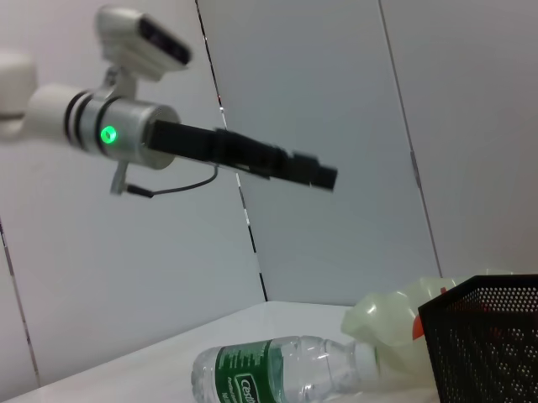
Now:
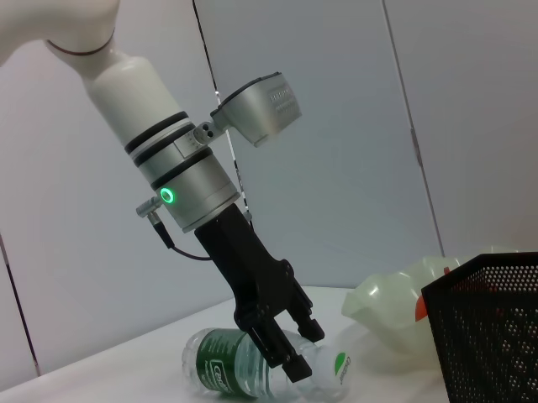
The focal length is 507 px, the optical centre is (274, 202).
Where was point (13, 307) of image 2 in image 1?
[15, 316]
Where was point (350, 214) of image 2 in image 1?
[350, 233]
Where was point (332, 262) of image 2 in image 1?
[331, 279]
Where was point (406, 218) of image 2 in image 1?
[405, 238]
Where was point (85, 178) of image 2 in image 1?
[91, 191]
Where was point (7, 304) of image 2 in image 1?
[9, 313]
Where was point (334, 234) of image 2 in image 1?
[333, 252]
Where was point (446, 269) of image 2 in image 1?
[443, 289]
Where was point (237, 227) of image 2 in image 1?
moved
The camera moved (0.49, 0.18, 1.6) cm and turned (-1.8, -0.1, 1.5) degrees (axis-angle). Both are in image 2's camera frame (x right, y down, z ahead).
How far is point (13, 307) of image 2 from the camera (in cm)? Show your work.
Match in image 1: (15, 316)
Lens distortion: small
With the camera's turn undone = (15, 316) rotated by (1.8, 0.1, -1.5) degrees = (21, 306)
Disparity in x = 21 − 13 = 8 px, too small to triangulate
Depth ≈ 75.6 cm
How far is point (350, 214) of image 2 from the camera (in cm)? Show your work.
Match in image 1: (350, 233)
Lens distortion: small
With the camera's turn undone = (350, 233) rotated by (1.8, 0.1, -1.5) degrees = (351, 215)
Disparity in x = 351 − 350 = 1 px, too small to triangulate
Depth ≈ 75.3 cm
